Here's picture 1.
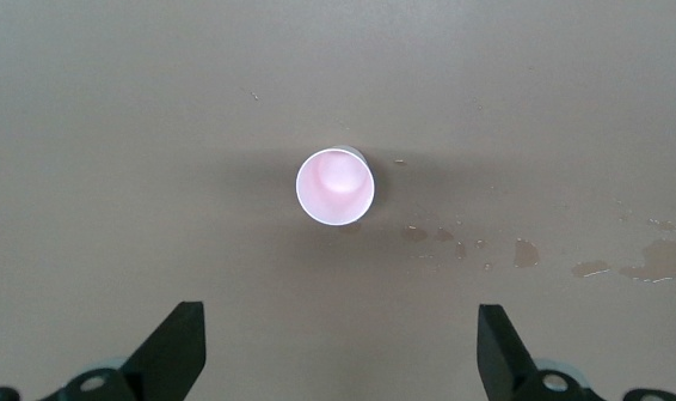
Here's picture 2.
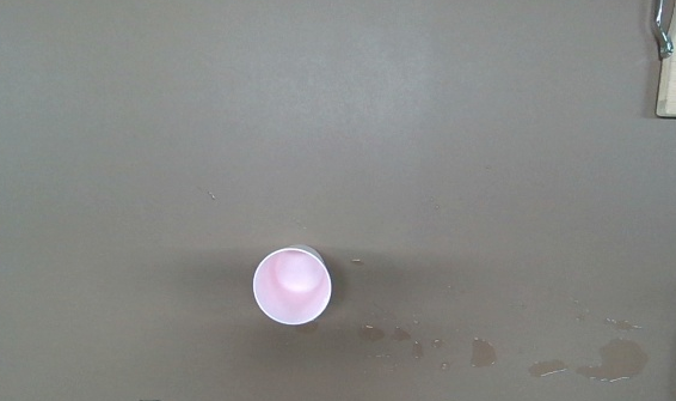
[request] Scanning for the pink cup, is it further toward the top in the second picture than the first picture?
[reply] No
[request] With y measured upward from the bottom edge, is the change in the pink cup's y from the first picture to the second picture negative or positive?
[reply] Negative
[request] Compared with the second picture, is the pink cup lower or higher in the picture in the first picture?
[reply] Higher
